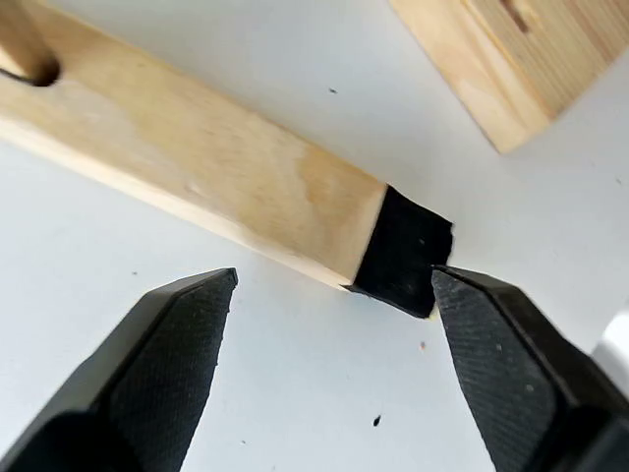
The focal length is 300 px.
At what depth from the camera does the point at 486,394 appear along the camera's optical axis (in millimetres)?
69

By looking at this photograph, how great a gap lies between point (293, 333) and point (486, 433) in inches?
2.54

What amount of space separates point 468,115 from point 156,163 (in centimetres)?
14.0

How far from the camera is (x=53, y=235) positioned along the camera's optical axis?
0.098 metres

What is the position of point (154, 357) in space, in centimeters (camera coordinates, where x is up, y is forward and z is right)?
(-2.0, 6.0, -3.4)

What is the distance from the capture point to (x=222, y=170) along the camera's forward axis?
94 mm

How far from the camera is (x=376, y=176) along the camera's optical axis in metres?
0.129

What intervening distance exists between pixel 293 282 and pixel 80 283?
70mm

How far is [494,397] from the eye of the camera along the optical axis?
0.066m

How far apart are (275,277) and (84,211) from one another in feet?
0.223

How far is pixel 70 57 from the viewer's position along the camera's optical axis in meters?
0.082

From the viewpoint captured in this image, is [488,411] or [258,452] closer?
[488,411]

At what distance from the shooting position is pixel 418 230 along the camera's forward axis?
0.112 m

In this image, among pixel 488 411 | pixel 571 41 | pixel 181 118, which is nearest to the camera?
pixel 488 411

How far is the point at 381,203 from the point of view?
0.109 metres

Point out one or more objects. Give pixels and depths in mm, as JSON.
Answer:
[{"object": "black cap", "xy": [403, 250], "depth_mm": 108}]

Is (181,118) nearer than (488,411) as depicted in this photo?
No

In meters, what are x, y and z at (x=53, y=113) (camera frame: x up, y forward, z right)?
(0.038, 0.079, -0.072)
